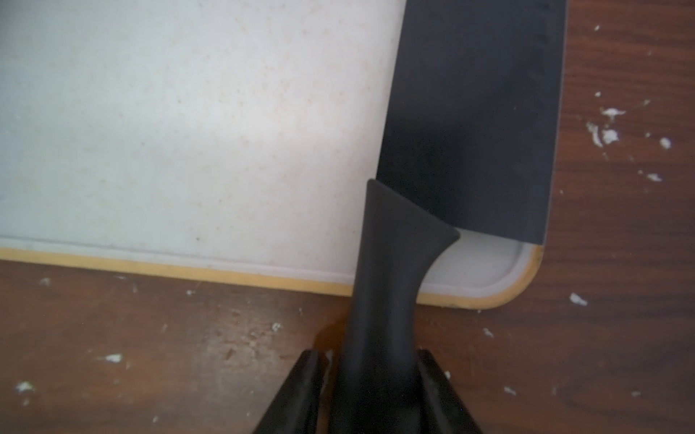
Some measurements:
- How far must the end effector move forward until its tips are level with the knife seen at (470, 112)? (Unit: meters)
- ~0.044m
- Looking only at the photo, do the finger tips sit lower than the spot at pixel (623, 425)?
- no
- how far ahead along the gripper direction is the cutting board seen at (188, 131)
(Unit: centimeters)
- ~4.5cm
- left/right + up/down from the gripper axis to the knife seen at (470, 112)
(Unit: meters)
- right: 0.046m / up: 0.079m
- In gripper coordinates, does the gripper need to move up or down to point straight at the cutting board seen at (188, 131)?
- up
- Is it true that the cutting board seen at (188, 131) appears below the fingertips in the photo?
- no
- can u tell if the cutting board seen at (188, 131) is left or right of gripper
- left
